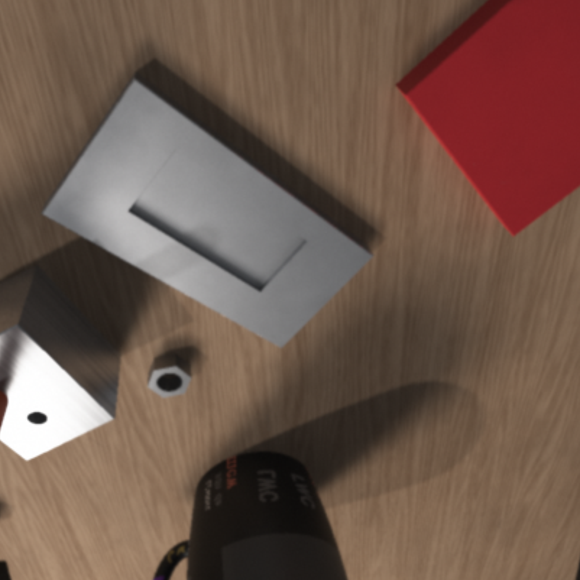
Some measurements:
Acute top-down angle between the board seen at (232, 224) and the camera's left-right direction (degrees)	41
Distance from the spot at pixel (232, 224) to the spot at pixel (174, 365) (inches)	3
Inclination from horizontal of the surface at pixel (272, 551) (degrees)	88
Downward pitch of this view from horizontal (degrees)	54
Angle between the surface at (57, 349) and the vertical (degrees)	0
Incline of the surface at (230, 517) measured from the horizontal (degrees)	85
